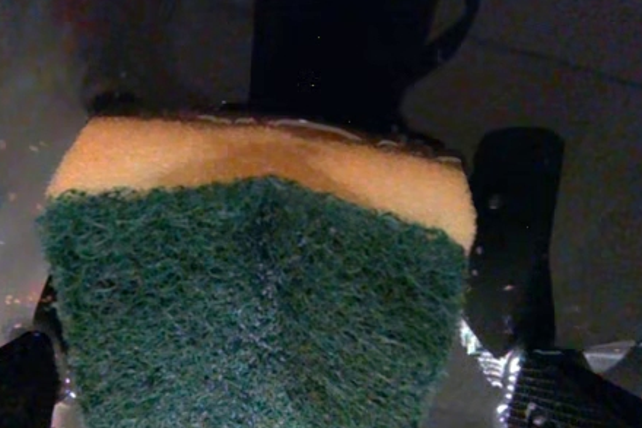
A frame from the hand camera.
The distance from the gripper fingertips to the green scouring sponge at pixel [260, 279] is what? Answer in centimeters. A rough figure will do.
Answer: 3 centimeters.
